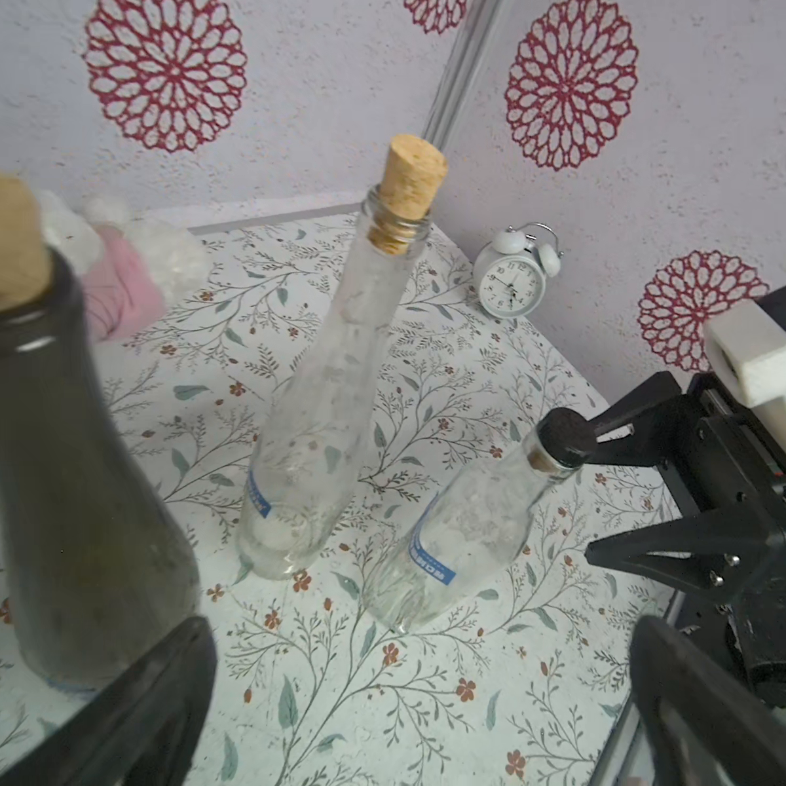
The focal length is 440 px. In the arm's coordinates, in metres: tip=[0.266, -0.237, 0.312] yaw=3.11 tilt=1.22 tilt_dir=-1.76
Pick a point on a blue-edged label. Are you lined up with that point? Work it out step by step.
Blue-edged label: pixel (422, 558)
Where the gripper would land if lowered straight down: (265, 747)
Gap right in the picture ~ 0.065 m
Gap up in the picture ~ 0.089 m
Picture right, in the arm's axes = (cos(yaw), sin(yaw)) = (cos(3.11), sin(3.11)) = (-1.000, 0.032)
Picture up, in the arm's axes = (-sin(yaw), cos(yaw)) = (-0.032, -1.000)
Move = gap right * picture right + gap up * picture up = 0.065 * (-1.000, 0.032) + 0.089 * (-0.032, -1.000) = (-0.068, -0.087) m
New position = tip + move = (0.266, -0.237) + (-0.068, -0.087) = (0.198, -0.324) m
Length of the move = sqrt((-0.068)**2 + (-0.087)**2) = 0.110 m
Lined up (within 0.02 m)? 0.110 >= 0.02, so no
